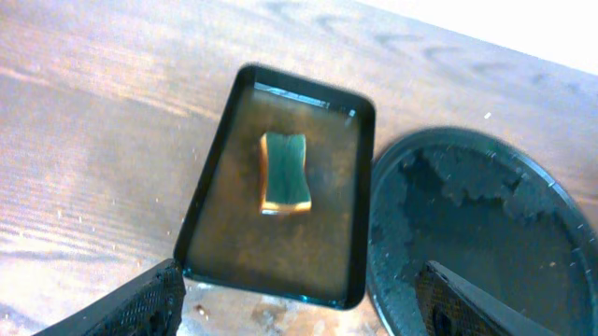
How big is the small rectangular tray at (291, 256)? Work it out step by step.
Actual size ≈ 26.7 cm
Edges: (264, 293), (307, 80)
Apparent size = √((307 − 264)² + (293 − 80)²) = 217 px
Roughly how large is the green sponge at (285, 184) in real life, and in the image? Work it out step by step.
Actual size ≈ 9.2 cm
Edges: (285, 135), (285, 212)
Apparent size = 212 − 135 = 77 px
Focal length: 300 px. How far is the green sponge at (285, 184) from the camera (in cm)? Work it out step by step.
Distance = focal length × actual size ÷ apparent size = 300 × 9.2 ÷ 77 = 35.8 cm
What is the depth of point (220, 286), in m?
0.290
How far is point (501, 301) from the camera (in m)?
0.366
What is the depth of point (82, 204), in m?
0.309
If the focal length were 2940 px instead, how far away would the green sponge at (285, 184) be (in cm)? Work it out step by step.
Distance = focal length × actual size ÷ apparent size = 2940 × 9.2 ÷ 77 = 351.3 cm
